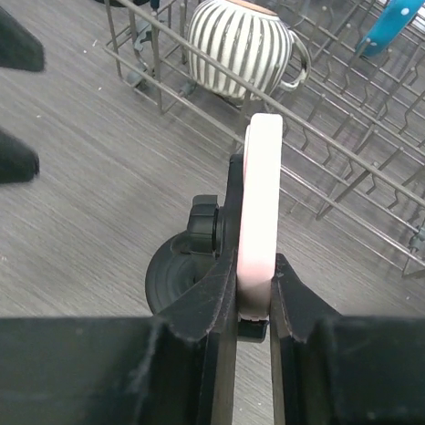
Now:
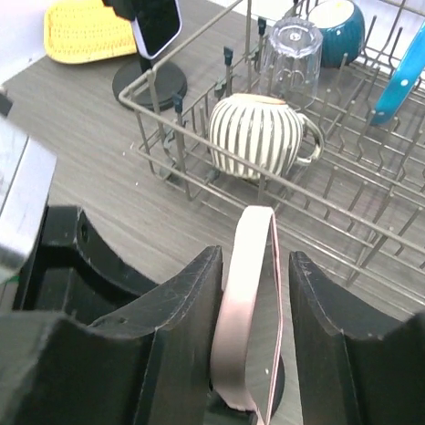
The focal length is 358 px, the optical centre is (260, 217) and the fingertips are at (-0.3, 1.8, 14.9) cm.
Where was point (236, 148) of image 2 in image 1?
[219, 58]
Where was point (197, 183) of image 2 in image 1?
[172, 94]
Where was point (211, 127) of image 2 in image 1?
[191, 30]
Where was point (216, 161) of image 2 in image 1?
[194, 73]
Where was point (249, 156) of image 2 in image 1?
[233, 69]
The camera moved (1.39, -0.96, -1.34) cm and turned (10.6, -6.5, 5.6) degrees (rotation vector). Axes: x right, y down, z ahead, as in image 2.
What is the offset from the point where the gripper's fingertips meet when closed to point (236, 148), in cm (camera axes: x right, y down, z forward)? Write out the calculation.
Same point in image 1: (219, 58)
Lens distortion: small
Without the rotation = (219, 58) rotated by (-10.6, 6.5, -5.6) degrees = (250, 135)
Disparity in x = 250 − 236 = 14 px
Pixels from centre = 250 − 260 = -10 px
Depth = (focal length × move right − pixels from centre × move ahead) ÷ disparity = (358 × 1.39 − (-10) × (-1.34)) ÷ 14 = (497.62 − 13.4) ÷ 14 = 484.22 ÷ 14 = 34.6 cm
Right of the camera = (x − centre x) × depth ÷ focal length = (236 − 260) × 34.6 ÷ 358 = -2.3 cm
Down from the camera = (y − centre y) × depth ÷ focal length = (148 − 217) × 34.6 ÷ 358 = -6.7 cm
Offset = (right, down, depth) − fingertips = (-2.3, -6.7, 34.6) − (-0.3, 1.8, 14.9) = (-2.0, -8.5, 19.7) cm
Between the fingers? no
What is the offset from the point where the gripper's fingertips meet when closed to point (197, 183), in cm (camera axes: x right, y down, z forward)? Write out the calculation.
Same point in image 1: (172, 94)
Lens distortion: small
Without the rotation = (172, 94) rotated by (-10.6, 6.5, -5.6) degrees = (209, 173)
Disparity in x = 209 − 197 = 12 px
Pixels from centre = 209 − 260 = -51 px
Depth = (focal length × move right − pixels from centre × move ahead) ÷ disparity = (358 × 1.39 − (-51) × (-1.34)) ÷ 12 = (497.62 − 68.34) ÷ 12 = 429.28 ÷ 12 = 35.8 cm
Right of the camera = (x − centre x) × depth ÷ focal length = (197 − 260) × 35.8 ÷ 358 = -6.3 cm
Down from the camera = (y − centre y) × depth ÷ focal length = (183 − 217) × 35.8 ÷ 358 = -3.4 cm
Offset = (right, down, depth) − fingertips = (-6.3, -3.4, 35.8) − (-0.3, 1.8, 14.9) = (-6.0, -5.2, 20.9) cm
Between the fingers? no
